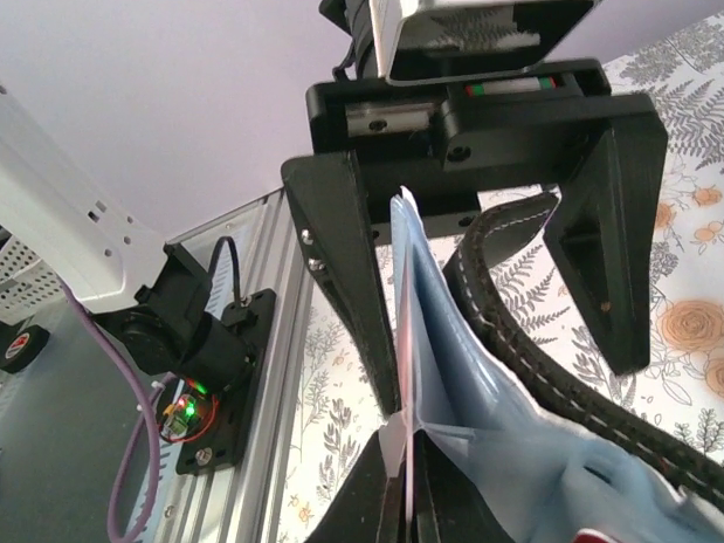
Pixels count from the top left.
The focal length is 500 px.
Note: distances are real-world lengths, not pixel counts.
the spot at pixel (593,266)–the spot at pixel (254,178) distance ... 24 inches
the spot at pixel (301,272) depth from viewpoint ... 23 inches
the spot at pixel (386,481) camera distance ... 3 inches
the spot at pixel (49,67) distance to camera ... 25 inches
